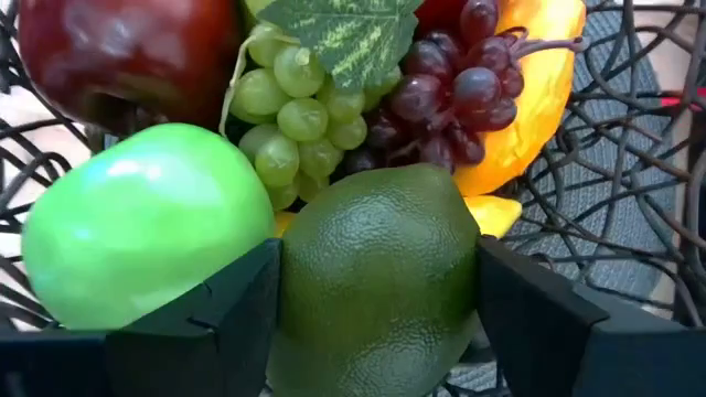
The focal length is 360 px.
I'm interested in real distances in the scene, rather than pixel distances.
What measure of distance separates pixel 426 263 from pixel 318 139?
0.067m

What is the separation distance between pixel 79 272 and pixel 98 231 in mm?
13

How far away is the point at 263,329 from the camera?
8.2 cm

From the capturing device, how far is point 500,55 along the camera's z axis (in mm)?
131

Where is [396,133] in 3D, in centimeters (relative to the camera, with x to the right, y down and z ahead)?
(1.7, -2.6, 14.2)

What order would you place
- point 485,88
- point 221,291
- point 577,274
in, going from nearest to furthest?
point 221,291
point 485,88
point 577,274

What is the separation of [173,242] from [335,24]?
0.086 meters

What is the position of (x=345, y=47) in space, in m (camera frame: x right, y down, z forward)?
(-0.002, -0.051, 0.122)

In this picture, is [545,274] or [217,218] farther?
[217,218]

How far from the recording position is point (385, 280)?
92mm

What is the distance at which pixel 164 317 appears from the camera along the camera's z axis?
0.062 m

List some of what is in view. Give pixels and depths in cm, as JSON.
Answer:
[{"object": "green apple", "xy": [145, 222], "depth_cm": 10.0}, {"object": "dark green avocado", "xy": [375, 277], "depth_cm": 9.2}]

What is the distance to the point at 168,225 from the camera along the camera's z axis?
10.1 cm

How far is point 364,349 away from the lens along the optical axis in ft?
0.301

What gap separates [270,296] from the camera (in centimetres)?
8.7

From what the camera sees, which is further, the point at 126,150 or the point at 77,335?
the point at 126,150

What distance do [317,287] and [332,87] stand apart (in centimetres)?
7.3

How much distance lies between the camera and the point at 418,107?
134mm
